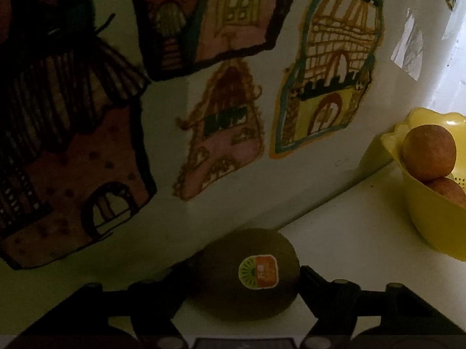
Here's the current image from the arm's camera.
Guess how far the kiwi located at (233, 287) is from the lens. Use cm. Use a full sentence. The range from the camera to the kiwi located at (233, 287) is 12.4 cm.
What's the actual width across the kiwi located at (233, 287)? Use cm. Use a full sentence. Edge to edge, the kiwi located at (233, 287) spans 5.9 cm.
